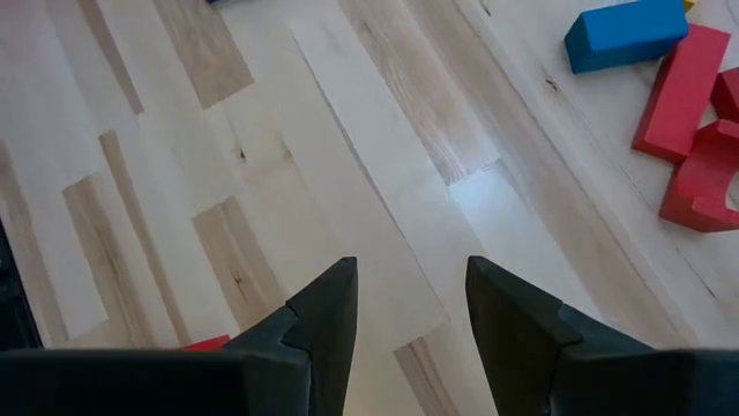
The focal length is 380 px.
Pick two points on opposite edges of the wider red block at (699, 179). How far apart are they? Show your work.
Physical size ~ 6.2 cm
Edge pixels: (699, 132), (699, 230)
Size in pixels = 230 - 132 = 98 px
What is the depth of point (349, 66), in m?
0.284
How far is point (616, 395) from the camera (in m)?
0.050
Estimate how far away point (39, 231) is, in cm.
28.9
